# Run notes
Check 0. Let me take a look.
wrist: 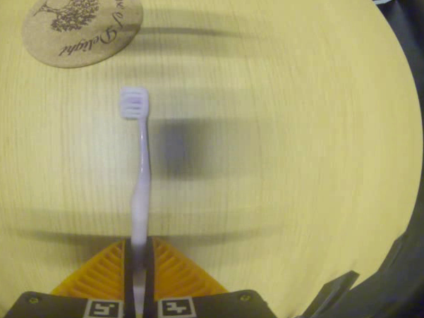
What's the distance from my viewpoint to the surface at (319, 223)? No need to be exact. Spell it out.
seventeen centimetres
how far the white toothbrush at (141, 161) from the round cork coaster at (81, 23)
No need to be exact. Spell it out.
ten centimetres
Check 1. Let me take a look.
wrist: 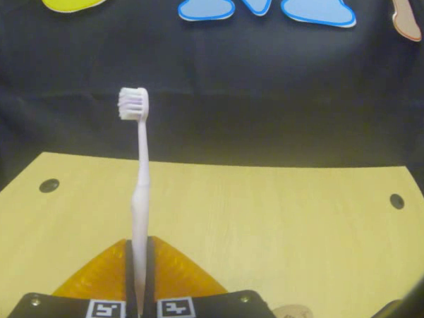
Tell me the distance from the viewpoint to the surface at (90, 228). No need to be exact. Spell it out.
thirty-nine centimetres
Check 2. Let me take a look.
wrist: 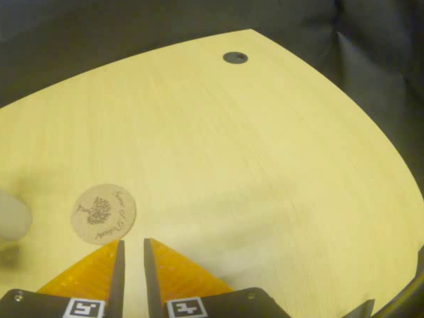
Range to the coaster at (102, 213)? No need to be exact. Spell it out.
twenty-eight centimetres
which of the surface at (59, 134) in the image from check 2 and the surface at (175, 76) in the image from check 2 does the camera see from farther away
the surface at (175, 76) in the image from check 2
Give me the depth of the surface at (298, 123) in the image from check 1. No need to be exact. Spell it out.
fifty-seven centimetres
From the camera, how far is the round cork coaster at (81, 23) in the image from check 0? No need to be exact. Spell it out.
ten centimetres
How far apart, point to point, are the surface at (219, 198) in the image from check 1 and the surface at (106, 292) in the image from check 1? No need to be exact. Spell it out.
forty-three centimetres
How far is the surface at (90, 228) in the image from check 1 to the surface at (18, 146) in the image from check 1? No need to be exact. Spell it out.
fifty-one centimetres
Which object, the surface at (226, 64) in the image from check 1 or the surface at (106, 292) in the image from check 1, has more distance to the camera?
the surface at (226, 64) in the image from check 1
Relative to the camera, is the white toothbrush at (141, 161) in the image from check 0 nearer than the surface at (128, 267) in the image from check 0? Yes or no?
no
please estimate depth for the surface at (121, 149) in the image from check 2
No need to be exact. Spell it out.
thirty-six centimetres
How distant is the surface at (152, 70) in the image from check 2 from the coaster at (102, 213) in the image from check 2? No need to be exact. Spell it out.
forty centimetres
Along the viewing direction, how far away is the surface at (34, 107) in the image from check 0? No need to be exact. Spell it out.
ten centimetres
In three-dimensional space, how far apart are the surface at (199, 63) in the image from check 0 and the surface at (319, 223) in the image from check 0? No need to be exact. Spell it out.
sixteen centimetres
